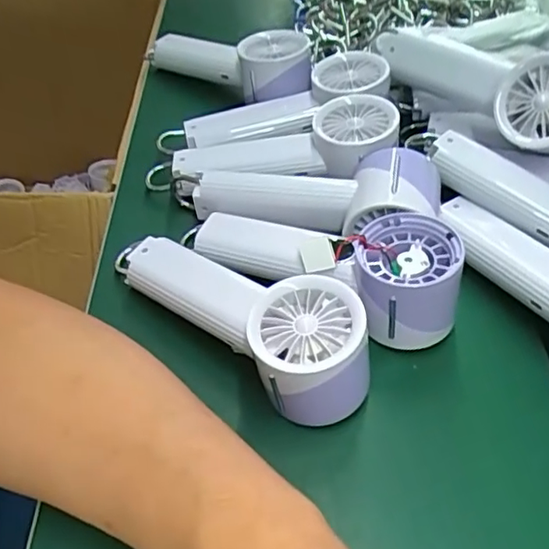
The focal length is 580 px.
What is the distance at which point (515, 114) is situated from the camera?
40.7cm

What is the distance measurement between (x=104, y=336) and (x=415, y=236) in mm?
193

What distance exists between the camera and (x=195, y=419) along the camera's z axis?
0.260m

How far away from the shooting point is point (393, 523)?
313 mm

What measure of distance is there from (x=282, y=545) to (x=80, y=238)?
1.105ft

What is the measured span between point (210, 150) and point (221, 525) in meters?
0.306

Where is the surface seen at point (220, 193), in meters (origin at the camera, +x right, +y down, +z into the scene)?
(-0.039, -0.058, 0.414)

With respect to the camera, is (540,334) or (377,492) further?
(540,334)

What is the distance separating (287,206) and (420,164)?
10.0cm

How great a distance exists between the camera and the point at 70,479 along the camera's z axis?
0.263 meters

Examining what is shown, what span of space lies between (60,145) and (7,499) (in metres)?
0.631

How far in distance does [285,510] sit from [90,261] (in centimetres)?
32.2

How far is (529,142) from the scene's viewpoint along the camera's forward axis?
0.392 metres

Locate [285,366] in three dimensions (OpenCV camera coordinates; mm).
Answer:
(6, 47, 290)

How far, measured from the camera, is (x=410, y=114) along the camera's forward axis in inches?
19.61

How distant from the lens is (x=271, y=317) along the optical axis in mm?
313

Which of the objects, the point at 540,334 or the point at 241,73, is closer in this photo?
the point at 540,334

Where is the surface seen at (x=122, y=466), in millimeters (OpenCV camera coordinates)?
(-65, 82, 245)

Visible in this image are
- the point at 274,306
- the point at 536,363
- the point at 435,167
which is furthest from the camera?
the point at 435,167

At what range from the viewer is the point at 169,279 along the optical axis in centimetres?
36.3

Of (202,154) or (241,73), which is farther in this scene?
(241,73)

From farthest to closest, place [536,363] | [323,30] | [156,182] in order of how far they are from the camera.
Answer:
[323,30] > [156,182] > [536,363]

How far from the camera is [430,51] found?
0.464m
